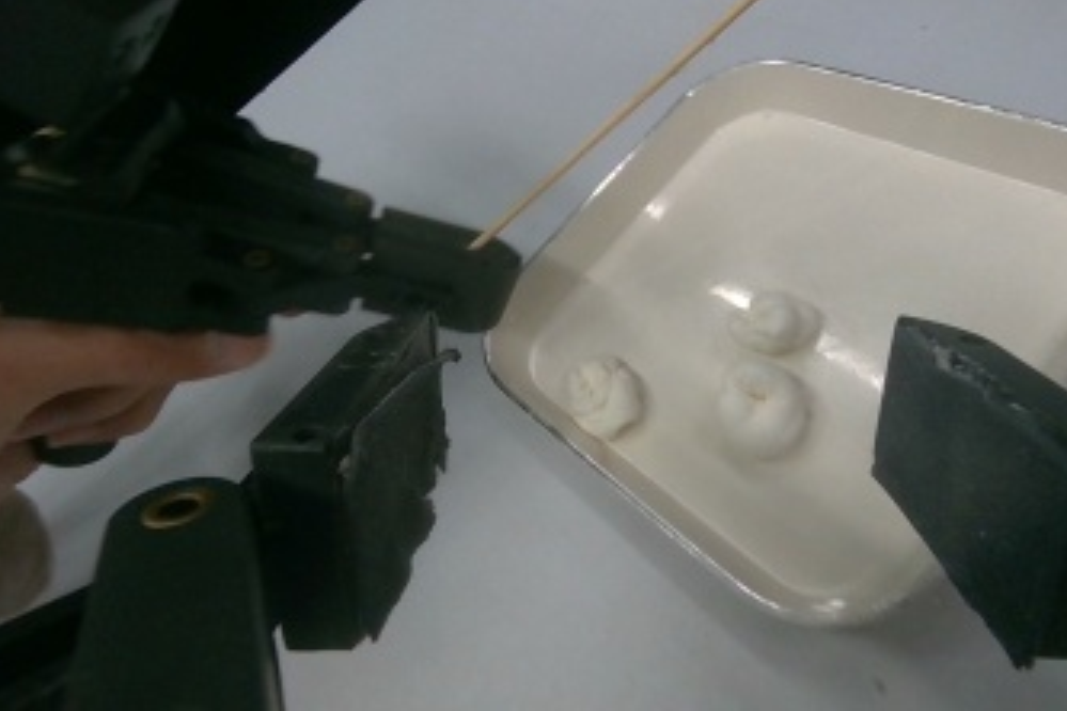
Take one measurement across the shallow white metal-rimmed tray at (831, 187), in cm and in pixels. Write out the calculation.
Actual size ≈ 14.9 cm
Opposite edges: (657, 518), (962, 102)
Size in the image = sqrt((962 - 657)^2 + (518 - 102)^2) = 516 px
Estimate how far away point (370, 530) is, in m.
0.075
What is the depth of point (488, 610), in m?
0.197
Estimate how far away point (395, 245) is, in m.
0.177
